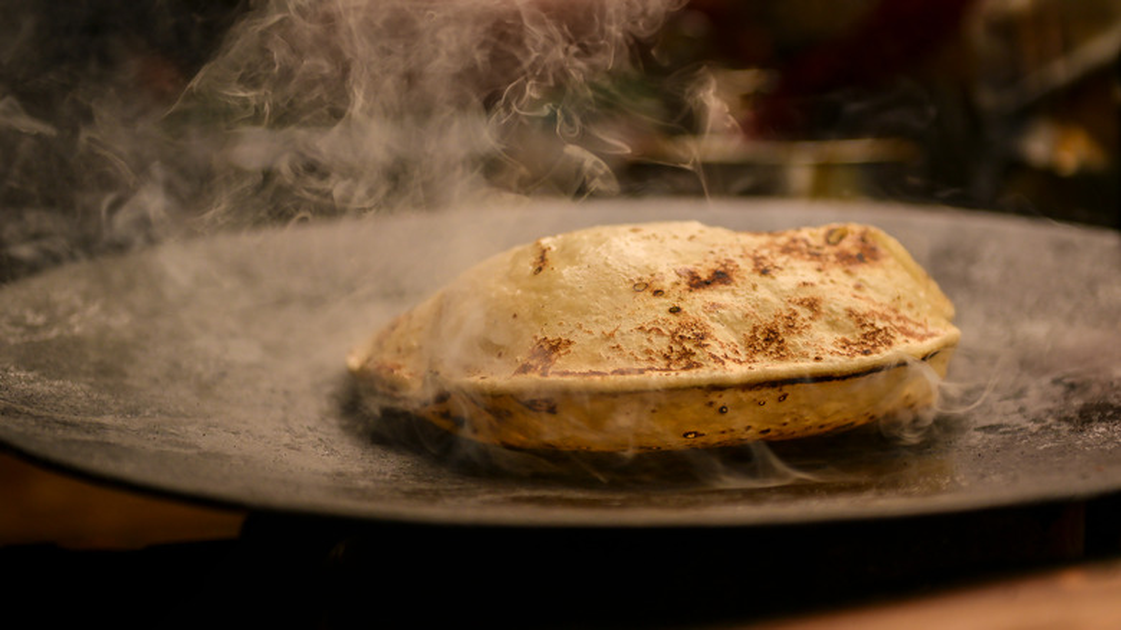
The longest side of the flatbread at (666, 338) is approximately 6.1 inches.
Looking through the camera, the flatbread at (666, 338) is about 10.6 inches away.
